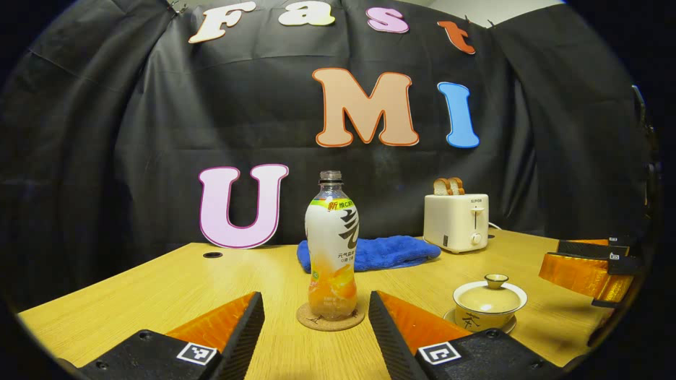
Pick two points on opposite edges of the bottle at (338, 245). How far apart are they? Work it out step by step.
Actual span ≈ 5.1 cm
Edge pixels: (308, 245), (355, 245)
Apparent span = 355 − 308 = 47 px
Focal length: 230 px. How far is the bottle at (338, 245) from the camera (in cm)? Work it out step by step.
Depth = focal length × actual span / apparent span = 230 × 5.1 / 47 = 25.0 cm
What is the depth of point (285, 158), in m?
0.688
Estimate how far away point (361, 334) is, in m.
0.217
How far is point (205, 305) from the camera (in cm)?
28.3
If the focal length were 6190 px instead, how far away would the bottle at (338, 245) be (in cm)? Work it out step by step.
Depth = focal length × actual span / apparent span = 6190 × 5.1 / 47 = 671.7 cm
